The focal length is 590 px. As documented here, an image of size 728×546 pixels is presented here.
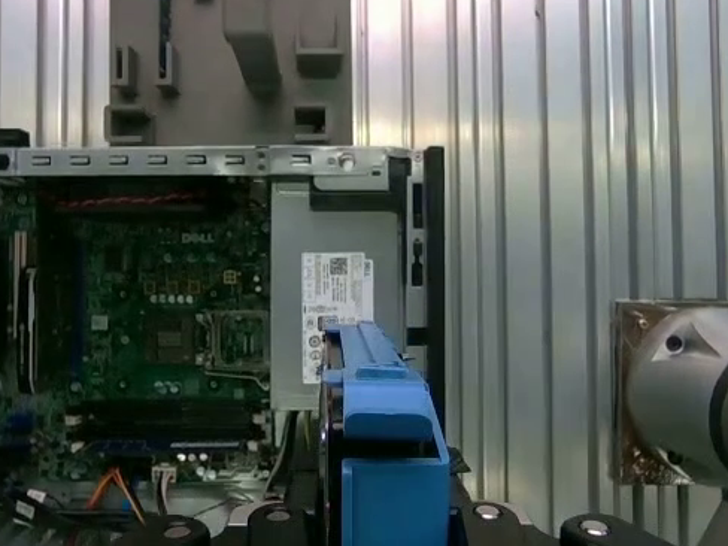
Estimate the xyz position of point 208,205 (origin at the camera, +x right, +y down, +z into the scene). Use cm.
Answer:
(-9.3, -4.1, 34.9)

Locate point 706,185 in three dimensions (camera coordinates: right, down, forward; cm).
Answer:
(30.8, -7.9, 54.2)

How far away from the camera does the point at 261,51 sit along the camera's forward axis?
0.404m

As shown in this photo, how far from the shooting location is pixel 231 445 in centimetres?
47.9

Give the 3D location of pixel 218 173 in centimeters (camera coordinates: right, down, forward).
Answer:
(-8.4, -5.7, 33.5)

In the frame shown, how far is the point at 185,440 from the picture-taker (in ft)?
1.566

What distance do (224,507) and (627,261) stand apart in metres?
0.409

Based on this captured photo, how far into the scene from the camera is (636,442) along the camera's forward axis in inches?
20.78

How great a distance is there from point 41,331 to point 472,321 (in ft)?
1.131

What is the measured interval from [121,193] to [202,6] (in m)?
0.240

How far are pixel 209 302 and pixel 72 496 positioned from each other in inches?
7.55

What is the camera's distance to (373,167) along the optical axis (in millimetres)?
342

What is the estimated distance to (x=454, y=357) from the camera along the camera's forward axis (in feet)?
1.730

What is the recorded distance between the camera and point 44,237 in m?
0.417

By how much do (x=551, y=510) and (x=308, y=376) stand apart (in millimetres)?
306

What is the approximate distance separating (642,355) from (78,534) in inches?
18.51

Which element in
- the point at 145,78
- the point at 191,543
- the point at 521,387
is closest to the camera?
the point at 191,543

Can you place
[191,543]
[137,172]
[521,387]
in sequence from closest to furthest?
[191,543]
[137,172]
[521,387]

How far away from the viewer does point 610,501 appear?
53.9cm

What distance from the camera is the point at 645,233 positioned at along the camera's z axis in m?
0.538

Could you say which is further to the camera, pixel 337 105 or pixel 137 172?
pixel 337 105

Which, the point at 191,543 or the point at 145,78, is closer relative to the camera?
the point at 191,543

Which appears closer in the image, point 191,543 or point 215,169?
point 191,543
